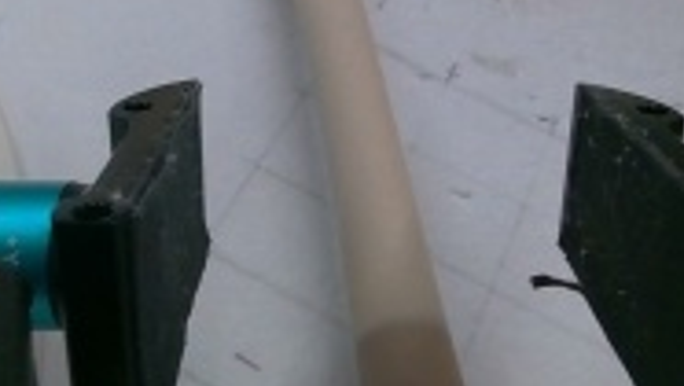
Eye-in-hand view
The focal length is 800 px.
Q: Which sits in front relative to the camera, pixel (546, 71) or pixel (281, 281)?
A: pixel (281, 281)
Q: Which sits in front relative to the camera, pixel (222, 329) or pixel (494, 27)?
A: pixel (222, 329)
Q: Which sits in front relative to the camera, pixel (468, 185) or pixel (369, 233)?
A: pixel (369, 233)
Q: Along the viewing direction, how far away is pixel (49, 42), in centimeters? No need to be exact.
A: 15
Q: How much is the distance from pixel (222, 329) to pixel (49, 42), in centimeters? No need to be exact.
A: 7
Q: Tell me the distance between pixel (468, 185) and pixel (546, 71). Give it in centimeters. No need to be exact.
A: 4
